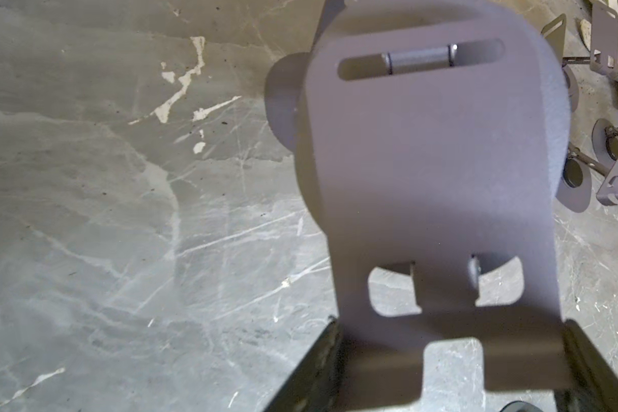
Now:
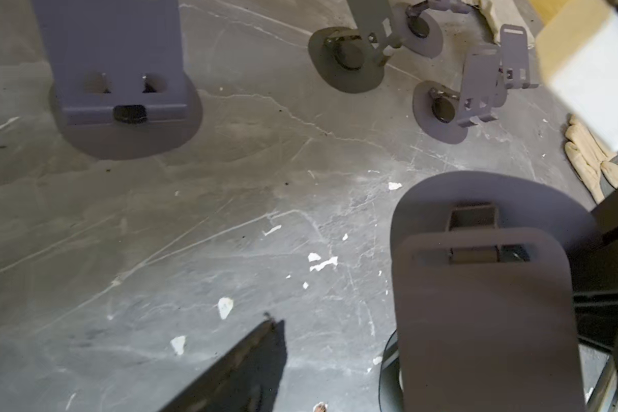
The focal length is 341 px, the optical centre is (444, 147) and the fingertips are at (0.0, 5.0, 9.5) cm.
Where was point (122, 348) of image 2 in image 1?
[279, 355]
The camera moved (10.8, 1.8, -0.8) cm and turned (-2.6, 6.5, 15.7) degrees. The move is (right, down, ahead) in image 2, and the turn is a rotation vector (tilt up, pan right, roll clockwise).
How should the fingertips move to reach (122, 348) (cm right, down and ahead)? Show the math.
Same point in image 1: (279, 355)
Lens distortion: small
Without the rotation = (279, 355) rotated by (2.6, -6.5, -15.7) degrees = (298, 387)
Parallax in x = 298 - 122 = 176 px
Pixels from centre = 298 - 444 = -146 px
Depth = (focal length × move right - pixels from centre × move ahead) / parallax = (341 × 10.8 - (-146) × (-0.8)) / 176 = (3682.8 - 116.8) / 176 = 3566 / 176 = 20.3 cm
Right of the camera ≈ -19.2 cm
Down from the camera ≈ 11.3 cm
Offset = (right, down, depth) - fingertips = (-19.2, 11.3, 20.3) - (0.0, 5.0, 9.5) = (-19.2, 6.3, 10.8) cm
Between the fingers? no
